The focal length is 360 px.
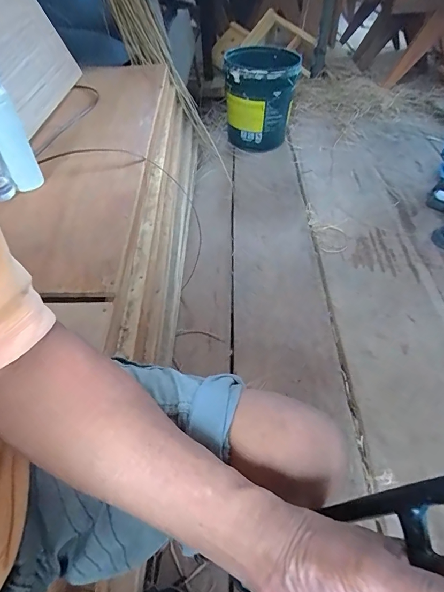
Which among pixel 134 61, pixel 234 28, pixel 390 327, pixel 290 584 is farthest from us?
pixel 234 28

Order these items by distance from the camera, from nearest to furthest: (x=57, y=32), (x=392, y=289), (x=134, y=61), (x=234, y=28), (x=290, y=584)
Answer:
(x=290, y=584) < (x=392, y=289) < (x=57, y=32) < (x=134, y=61) < (x=234, y=28)

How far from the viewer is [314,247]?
1.13 meters

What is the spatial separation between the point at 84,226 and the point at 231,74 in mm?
1010

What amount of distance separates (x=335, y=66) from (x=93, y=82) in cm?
161.9

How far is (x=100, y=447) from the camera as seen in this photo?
0.23m

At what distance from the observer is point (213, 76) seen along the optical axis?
7.082ft

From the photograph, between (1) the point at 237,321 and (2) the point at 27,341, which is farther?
(1) the point at 237,321

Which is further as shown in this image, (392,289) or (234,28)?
(234,28)

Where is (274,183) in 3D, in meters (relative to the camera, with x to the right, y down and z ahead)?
(0.204, -0.436, 1.386)

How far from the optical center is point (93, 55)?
1269mm

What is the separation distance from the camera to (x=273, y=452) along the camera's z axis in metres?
0.26

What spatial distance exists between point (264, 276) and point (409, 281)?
414 millimetres

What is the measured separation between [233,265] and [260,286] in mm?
116

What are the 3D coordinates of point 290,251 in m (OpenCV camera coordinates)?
(0.212, -0.136, 1.105)

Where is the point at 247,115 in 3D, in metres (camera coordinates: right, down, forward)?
(0.101, -0.700, 1.394)

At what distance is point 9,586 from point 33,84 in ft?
4.32

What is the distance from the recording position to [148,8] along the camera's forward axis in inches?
50.38

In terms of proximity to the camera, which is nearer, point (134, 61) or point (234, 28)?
point (134, 61)

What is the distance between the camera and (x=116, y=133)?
3.439 feet

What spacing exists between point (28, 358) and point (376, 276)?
99.9cm

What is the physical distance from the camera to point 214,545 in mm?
213

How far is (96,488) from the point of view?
23.6 centimetres
